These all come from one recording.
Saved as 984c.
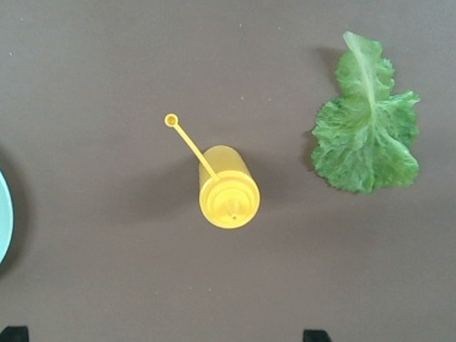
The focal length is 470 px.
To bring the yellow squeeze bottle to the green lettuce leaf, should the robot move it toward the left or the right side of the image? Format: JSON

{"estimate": "right"}

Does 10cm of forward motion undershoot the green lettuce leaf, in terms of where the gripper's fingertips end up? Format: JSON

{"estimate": true}

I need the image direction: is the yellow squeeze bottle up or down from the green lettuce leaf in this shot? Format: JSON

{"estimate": "down"}

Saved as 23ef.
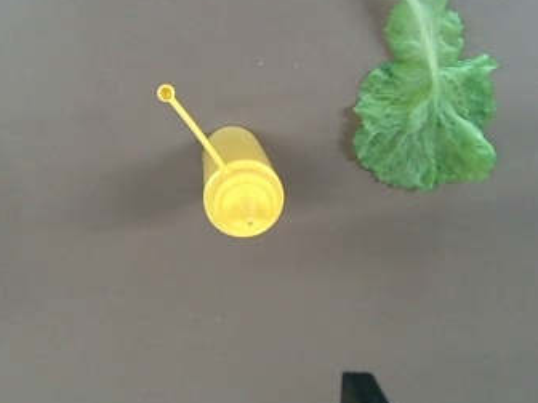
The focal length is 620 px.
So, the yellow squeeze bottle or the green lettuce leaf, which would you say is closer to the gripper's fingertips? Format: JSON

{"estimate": "yellow squeeze bottle"}

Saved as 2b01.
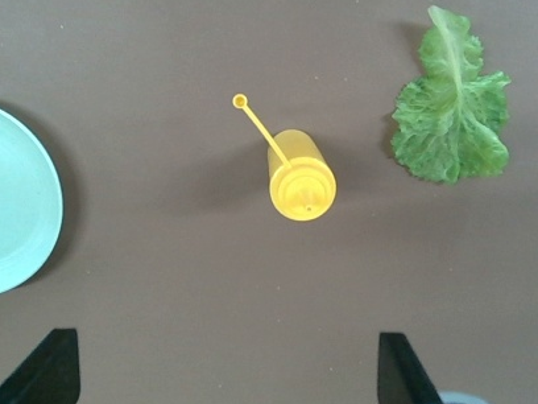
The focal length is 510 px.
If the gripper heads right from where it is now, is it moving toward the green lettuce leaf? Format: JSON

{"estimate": true}

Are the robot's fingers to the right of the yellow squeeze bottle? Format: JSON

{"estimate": false}

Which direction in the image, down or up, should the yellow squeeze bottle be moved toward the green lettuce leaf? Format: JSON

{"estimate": "up"}

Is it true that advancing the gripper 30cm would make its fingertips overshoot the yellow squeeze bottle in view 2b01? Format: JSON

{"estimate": true}

